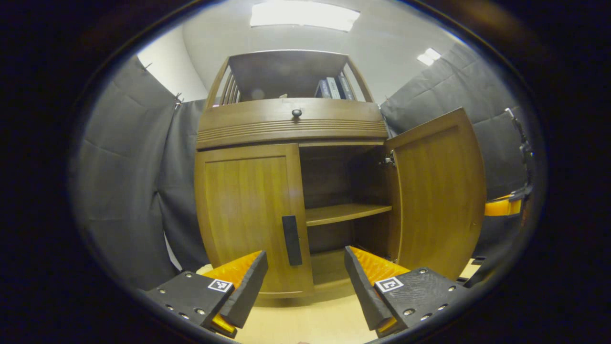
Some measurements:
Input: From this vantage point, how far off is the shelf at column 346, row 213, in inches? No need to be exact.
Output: 18 in
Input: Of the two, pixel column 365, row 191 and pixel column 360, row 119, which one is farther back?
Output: pixel column 365, row 191
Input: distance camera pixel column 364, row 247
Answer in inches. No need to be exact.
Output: 24 in
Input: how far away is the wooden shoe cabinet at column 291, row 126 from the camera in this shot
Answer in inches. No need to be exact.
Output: 16 in
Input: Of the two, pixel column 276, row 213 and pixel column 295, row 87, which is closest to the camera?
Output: pixel column 276, row 213
